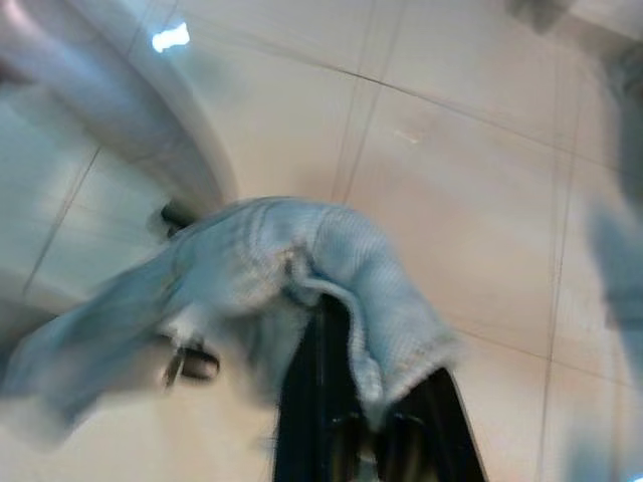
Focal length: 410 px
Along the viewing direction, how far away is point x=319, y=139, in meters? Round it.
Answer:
0.97 m
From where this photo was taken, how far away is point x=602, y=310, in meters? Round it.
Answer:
0.92 m
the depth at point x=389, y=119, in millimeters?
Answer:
1001 mm
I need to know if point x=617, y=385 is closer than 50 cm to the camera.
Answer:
no
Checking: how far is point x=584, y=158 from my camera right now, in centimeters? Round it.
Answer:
102 cm
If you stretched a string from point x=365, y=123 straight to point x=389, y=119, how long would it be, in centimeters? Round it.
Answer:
6 cm
